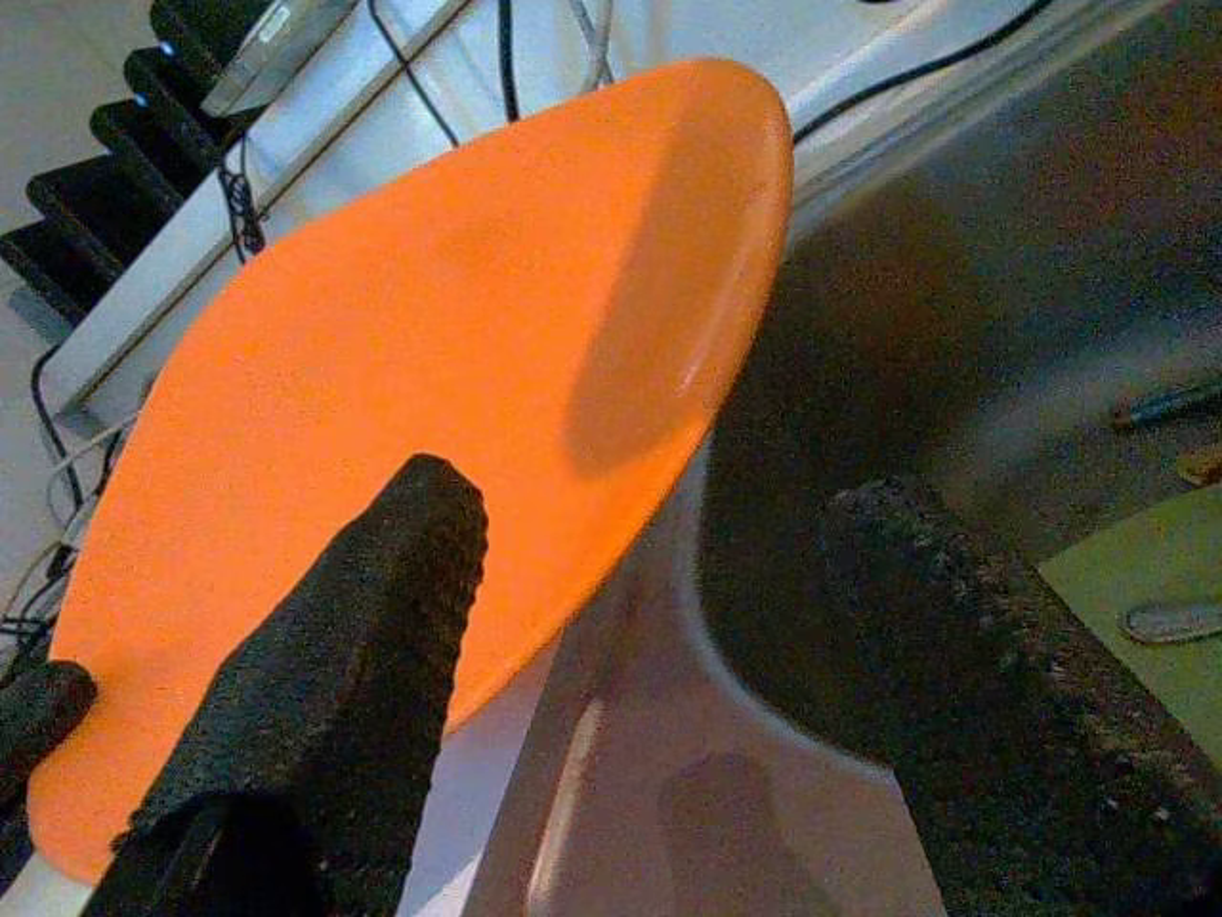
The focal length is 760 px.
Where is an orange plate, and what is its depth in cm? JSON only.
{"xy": [531, 310], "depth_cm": 19.9}
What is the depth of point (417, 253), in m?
0.25
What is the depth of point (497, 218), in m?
0.23
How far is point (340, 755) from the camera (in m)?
0.06
